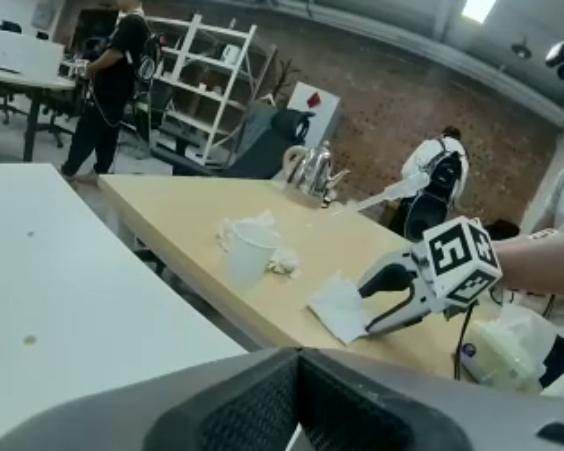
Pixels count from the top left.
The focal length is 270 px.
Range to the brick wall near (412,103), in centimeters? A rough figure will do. 305 centimeters.
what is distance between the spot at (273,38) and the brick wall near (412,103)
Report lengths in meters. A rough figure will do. 2.17 meters.
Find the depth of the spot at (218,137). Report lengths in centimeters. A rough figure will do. 365 centimeters.
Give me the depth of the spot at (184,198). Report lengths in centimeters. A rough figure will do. 56 centimeters.
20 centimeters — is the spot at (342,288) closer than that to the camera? No.
